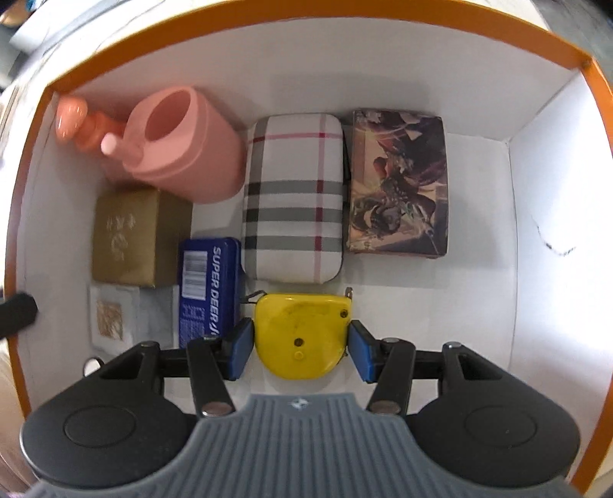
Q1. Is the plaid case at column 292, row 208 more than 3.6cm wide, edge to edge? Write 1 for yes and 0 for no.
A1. 1

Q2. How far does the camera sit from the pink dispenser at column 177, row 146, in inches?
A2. 5.0in

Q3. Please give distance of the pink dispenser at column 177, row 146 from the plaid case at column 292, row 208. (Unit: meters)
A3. 0.073m

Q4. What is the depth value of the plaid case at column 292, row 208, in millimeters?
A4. 163mm

